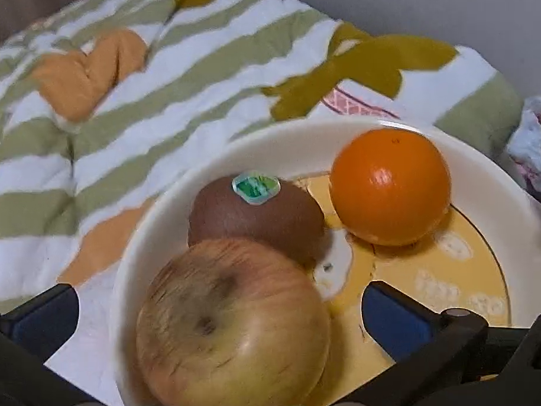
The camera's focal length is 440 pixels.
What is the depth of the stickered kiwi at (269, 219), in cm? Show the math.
Physical size: about 6.5 cm
Opposite edges: (191, 204), (327, 231)
Size in pixels = sqrt((327 - 191)^2 + (231 - 204)^2) = 139 px
Distance from the camera = focal length * physical size / size in pixels = 440 * 6.5 / 139 = 20.6 cm
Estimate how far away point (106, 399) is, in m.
0.192
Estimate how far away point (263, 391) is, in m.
0.129
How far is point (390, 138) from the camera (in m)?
0.193
